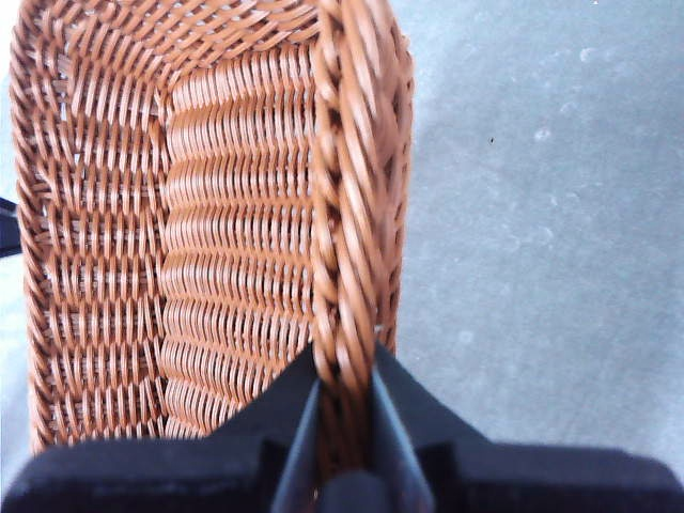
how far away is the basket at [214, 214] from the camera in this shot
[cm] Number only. 22.6
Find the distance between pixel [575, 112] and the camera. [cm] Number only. 39.9
